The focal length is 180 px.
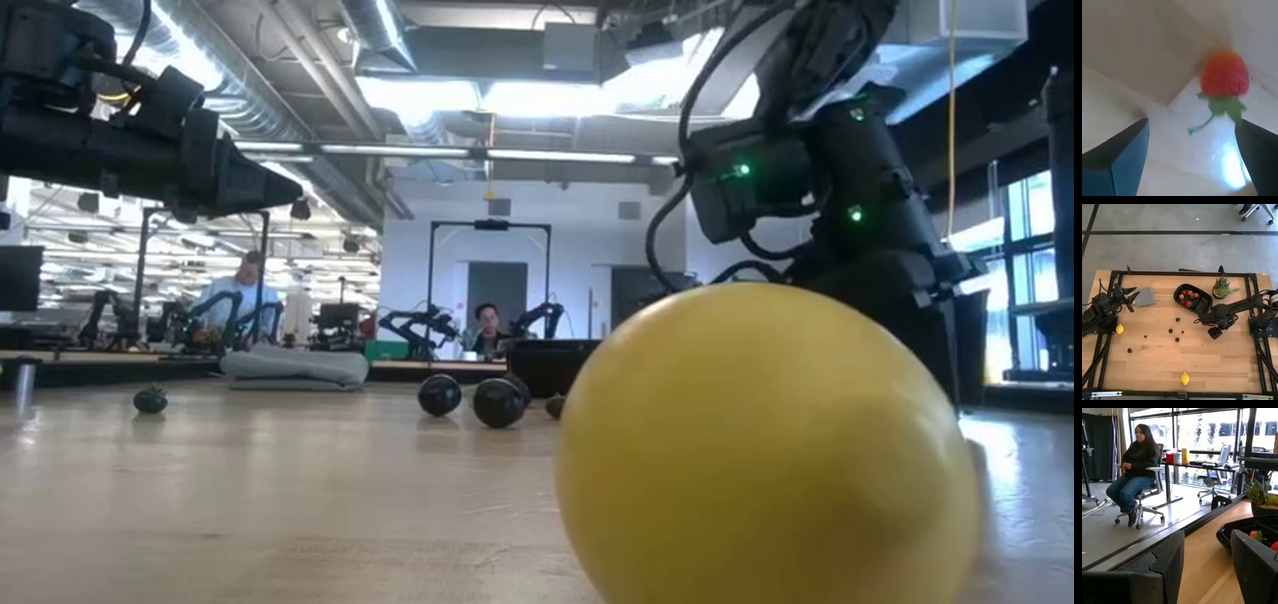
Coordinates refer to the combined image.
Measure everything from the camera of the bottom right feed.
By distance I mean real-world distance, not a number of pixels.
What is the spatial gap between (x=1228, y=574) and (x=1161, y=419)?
12.993 feet

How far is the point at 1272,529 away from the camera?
0.429m

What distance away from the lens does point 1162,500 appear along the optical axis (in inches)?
130.10

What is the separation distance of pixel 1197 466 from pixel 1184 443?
1.602m

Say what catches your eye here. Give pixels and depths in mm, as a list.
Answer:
- chair (1152, 491): 2507 mm

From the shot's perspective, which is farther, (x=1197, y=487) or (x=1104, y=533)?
(x=1197, y=487)

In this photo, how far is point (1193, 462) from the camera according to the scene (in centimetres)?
247.1

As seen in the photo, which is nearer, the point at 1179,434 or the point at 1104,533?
the point at 1104,533

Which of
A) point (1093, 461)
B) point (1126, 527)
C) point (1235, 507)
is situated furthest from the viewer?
point (1093, 461)

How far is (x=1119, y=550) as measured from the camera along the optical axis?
6.229ft

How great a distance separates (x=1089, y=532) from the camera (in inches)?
91.04

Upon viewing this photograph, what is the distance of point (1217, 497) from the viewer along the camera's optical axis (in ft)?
2.309

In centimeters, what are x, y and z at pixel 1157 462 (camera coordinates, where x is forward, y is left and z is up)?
(221.9, 27.7, 54.4)

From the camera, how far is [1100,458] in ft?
12.547

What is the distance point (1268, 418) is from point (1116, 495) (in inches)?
102.48

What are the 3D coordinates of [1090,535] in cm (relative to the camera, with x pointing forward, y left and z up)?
(223.2, 109.3, -36.7)

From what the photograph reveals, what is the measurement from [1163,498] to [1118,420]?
1875 millimetres

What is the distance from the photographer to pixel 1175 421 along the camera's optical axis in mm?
3607
